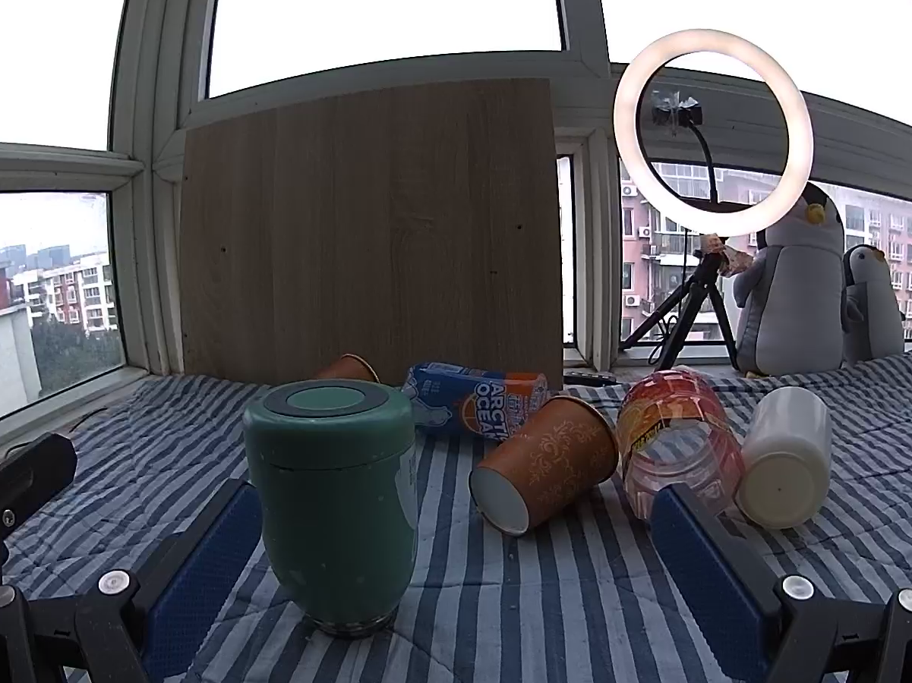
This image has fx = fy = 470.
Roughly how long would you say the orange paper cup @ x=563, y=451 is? 102 mm
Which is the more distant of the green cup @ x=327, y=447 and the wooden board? the wooden board
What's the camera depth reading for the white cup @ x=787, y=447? 233 mm
